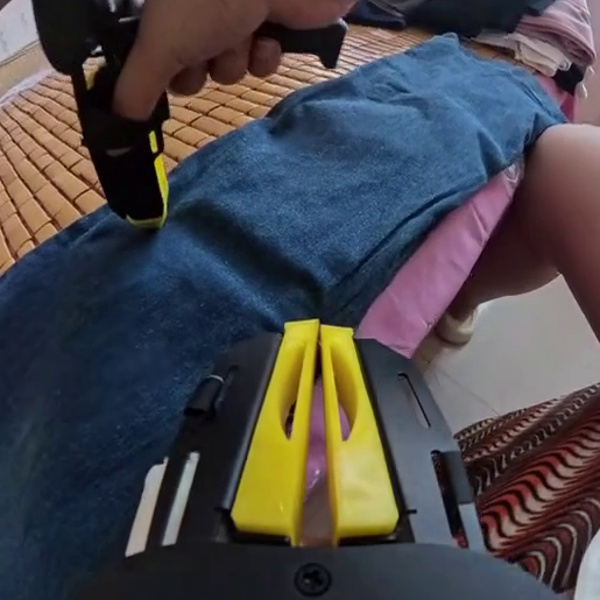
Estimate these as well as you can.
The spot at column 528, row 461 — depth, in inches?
about 10.6 inches
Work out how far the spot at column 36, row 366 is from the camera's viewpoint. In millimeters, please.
about 176 millimeters
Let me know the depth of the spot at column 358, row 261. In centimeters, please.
about 20.9 centimeters
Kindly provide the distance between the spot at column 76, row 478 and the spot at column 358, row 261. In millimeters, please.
about 217 millimeters
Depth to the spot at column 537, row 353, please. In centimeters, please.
about 76.5 centimeters
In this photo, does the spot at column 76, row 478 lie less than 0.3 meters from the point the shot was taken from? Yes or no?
yes
